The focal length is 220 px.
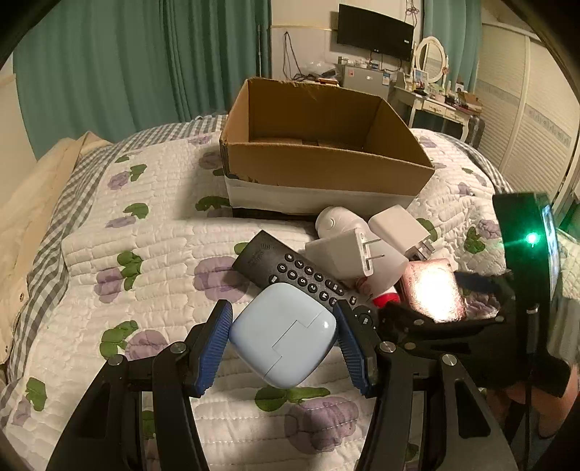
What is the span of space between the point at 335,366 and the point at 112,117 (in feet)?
4.695

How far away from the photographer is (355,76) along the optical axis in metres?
1.205

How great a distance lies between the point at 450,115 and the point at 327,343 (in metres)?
2.179

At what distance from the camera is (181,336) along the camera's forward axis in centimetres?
14.6

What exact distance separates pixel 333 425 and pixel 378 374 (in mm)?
76

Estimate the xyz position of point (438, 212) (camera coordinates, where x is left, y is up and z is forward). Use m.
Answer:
(-0.208, 0.047, 0.240)

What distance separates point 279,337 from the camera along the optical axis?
0.314 feet

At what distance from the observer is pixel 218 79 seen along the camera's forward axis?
1.503 metres

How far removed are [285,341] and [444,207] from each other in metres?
0.282

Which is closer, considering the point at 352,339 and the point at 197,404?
the point at 352,339

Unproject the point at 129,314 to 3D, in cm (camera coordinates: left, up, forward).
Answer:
(13.2, -5.8, 15.4)

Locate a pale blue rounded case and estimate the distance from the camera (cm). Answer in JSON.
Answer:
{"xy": [283, 337], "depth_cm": 9.5}

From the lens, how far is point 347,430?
0.099m

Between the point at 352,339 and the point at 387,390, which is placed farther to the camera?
the point at 352,339

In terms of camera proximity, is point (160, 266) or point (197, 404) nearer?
point (197, 404)

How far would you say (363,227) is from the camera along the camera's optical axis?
0.192 meters

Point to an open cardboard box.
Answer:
(319,145)

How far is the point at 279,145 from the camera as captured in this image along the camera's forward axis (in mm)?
161

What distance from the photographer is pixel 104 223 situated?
22.2 centimetres

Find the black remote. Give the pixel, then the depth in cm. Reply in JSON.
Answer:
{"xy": [301, 279], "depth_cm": 16.2}
